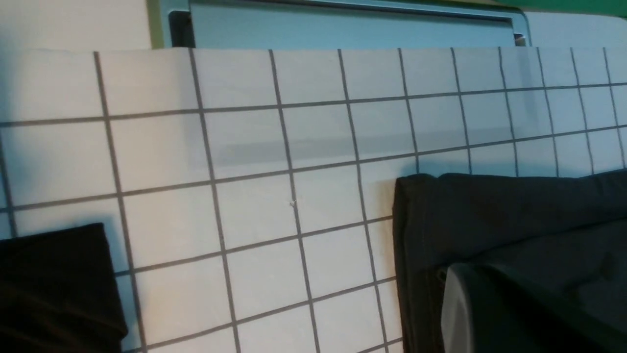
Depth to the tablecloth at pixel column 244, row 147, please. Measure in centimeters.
That's 24.3 centimeters.
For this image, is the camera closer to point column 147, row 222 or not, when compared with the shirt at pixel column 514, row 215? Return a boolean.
True
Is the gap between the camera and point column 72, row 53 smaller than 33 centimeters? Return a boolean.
True
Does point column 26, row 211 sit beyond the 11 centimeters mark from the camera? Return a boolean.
True
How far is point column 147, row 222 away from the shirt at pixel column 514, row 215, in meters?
I'd say 0.240 meters.
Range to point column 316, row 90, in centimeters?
About 26.5 centimeters from the camera.
